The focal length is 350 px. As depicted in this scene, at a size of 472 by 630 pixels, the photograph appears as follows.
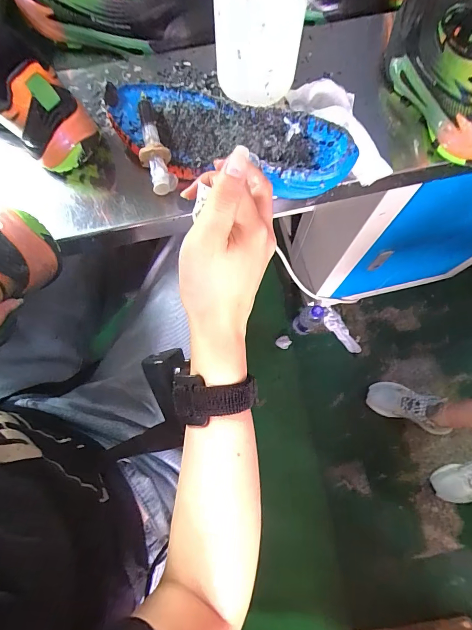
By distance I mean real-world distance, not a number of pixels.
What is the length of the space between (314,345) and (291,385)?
140mm

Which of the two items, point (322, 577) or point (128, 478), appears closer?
point (128, 478)

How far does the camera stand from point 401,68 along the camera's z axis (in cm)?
41.3

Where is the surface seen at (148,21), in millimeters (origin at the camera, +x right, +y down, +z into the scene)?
(-108, -363, 438)

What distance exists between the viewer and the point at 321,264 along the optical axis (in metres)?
0.965

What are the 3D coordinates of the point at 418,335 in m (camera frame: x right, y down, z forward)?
(0.553, 0.063, 1.077)

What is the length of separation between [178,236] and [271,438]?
774 millimetres

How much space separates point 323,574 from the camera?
0.943 m

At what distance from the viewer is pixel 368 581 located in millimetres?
928

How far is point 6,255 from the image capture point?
0.301 m

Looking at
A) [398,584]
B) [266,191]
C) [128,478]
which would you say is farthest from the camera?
[398,584]

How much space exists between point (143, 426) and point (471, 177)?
1.681 ft

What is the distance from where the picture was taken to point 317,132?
1.253 feet

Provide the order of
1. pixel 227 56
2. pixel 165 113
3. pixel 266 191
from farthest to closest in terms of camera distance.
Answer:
pixel 227 56, pixel 165 113, pixel 266 191

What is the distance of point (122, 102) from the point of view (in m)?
0.401

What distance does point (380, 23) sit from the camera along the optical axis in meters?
0.472

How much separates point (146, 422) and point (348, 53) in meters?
0.544

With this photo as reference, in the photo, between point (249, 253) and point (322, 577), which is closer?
point (249, 253)

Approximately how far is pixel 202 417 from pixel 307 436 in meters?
0.861

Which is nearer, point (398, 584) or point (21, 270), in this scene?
point (21, 270)

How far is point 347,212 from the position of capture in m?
0.808

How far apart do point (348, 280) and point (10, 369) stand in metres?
0.692

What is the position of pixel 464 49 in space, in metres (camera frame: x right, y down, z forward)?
(0.222, -0.257, 0.344)
